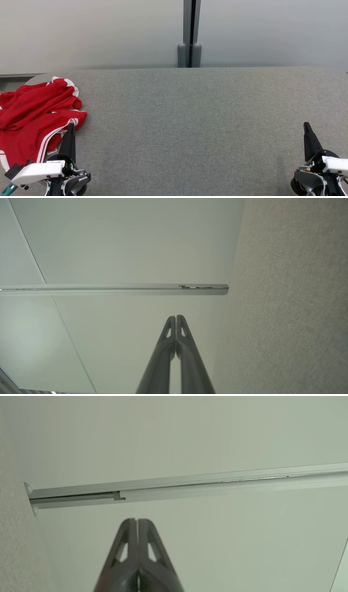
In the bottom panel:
**what depth is pixel column 110, row 512 at
(a) 1551 millimetres
(b) 791 millimetres**
(b) 791 millimetres

**Is pixel column 189, row 535 set back farther from the camera than pixel column 258, row 402?
(a) No
(b) Yes**
(b) Yes

**Which one is farther, camera-wise: pixel column 302, row 408 or pixel column 182, row 546?
(a) pixel column 302, row 408
(b) pixel column 182, row 546**
(b) pixel column 182, row 546

**Please tell me the depth of pixel column 50, row 512 as seen from the camera.
(a) 164 millimetres
(b) 273 millimetres
(c) 758 millimetres
(d) 455 millimetres**
(c) 758 millimetres

**what is distance of pixel column 164, row 446 to the camera
(a) 1194 millimetres
(b) 730 millimetres**
(b) 730 millimetres

**Please determine how far apart pixel column 182, row 546 and pixel column 50, row 512 are.
(a) 719 millimetres
(b) 432 millimetres**
(b) 432 millimetres

**If you measured straight from pixel column 302, row 408 to pixel column 164, row 446 with a ruler, what would you get?
(a) 743 millimetres
(b) 101 millimetres
(c) 196 millimetres
(d) 382 millimetres**
(d) 382 millimetres

**How far apart, point to point, are pixel column 189, row 535 and pixel column 258, row 402?
(a) 434 millimetres
(b) 634 millimetres**
(a) 434 millimetres

